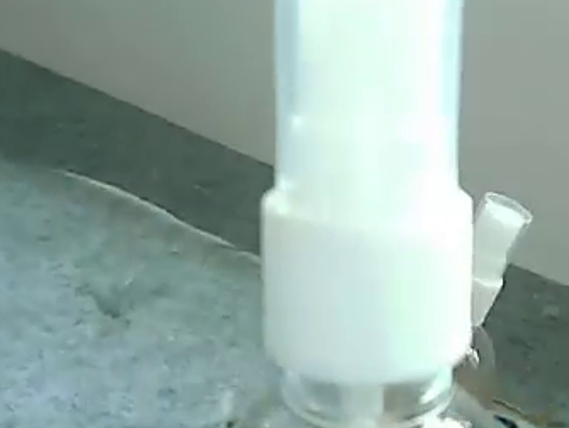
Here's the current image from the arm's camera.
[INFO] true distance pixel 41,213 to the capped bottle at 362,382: 41.1 centimetres
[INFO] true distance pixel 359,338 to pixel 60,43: 57.8 centimetres
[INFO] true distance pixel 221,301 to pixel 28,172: 17.0 centimetres
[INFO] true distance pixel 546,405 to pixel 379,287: 31.8 centimetres
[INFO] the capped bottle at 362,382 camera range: 9.1 centimetres
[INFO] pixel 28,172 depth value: 51.2 centimetres
